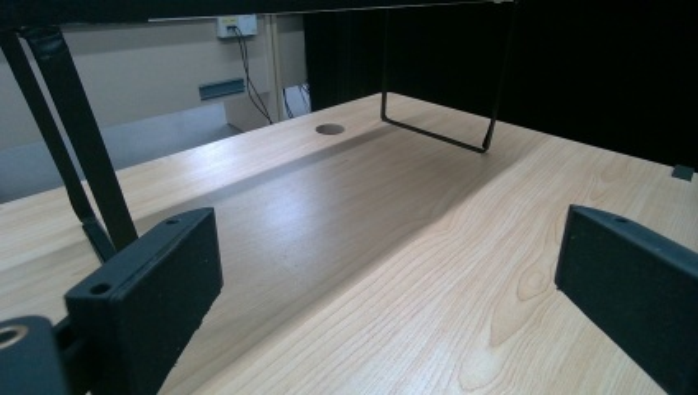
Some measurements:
Prompt: Guess how far pixel (173, 69) is from the lens. Report lengths in millimetres.
Response: ~1571 millimeters

Prompt: Say the depth of pixel (488, 250). Report lengths in millimetres.
Response: ~402 millimeters

Prompt: Need depth of pixel (446, 51) from the camera. Report lengths in millimetres.
Response: ~1115 millimeters

Prompt: Can you estimate how far pixel (173, 69) is from pixel (280, 183) in millimetres?
Response: ~1348 millimeters

Prompt: Find the depth of pixel (280, 183). Report lengths in millimetres.
Response: ~537 millimeters

Prompt: How far off is pixel (30, 165) from whoever took this picture in millimetres?
Response: ~1885 millimeters

